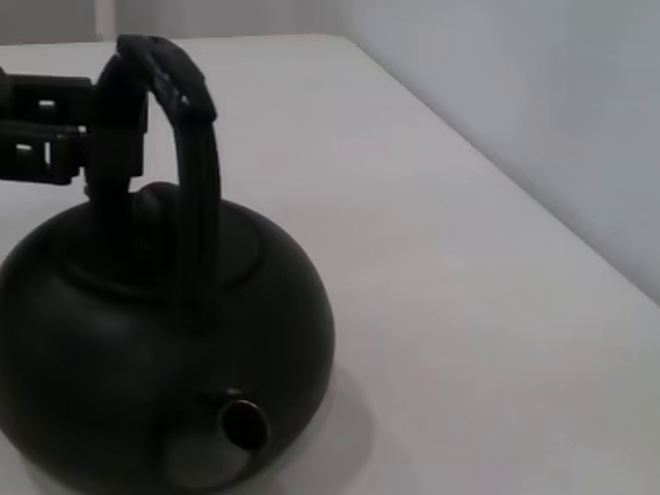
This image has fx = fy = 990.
Question: please estimate depth for the teapot seen at (152, 345)
Answer: ~321 mm

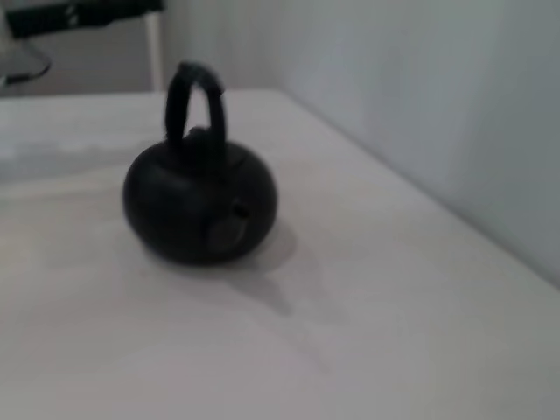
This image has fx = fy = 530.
Question: please estimate depth for the knobbed lid seen at (204, 133)
Answer: ~418 mm

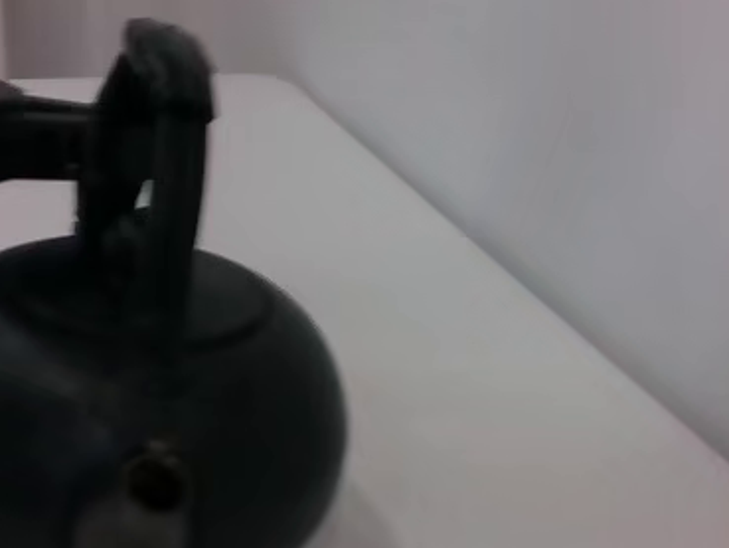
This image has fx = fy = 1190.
Question: please estimate depth for the teapot seen at (113, 432)
Answer: ~295 mm

